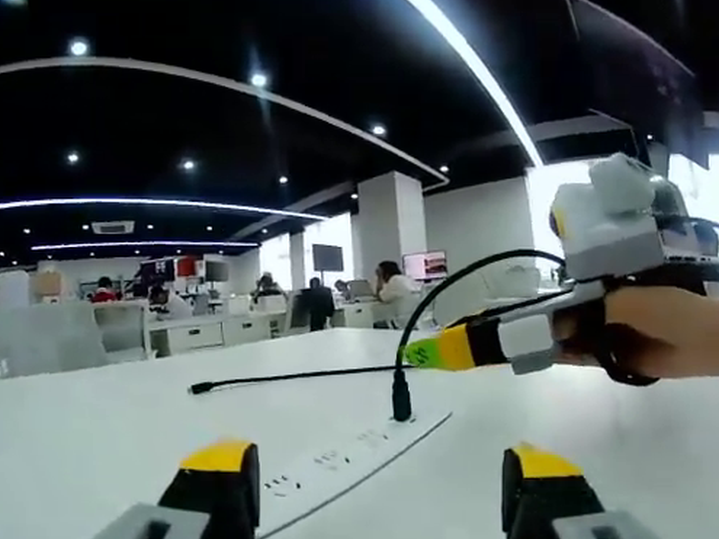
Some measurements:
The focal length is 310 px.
3D distance between the point at (115, 340) and the point at (295, 318):
4.4 feet.
the point at (292, 103) camera range:
8.2 feet.
true distance the point at (292, 103) to the point at (356, 526):
9.8 feet.
depth reading for the point at (295, 318):
7.5 feet.
measured depth of the point at (356, 526):
0.4 feet.
d_depth(the point at (182, 305), the point at (115, 340)):
6.0 feet.
the point at (469, 285) range from camera:
15.6 feet.
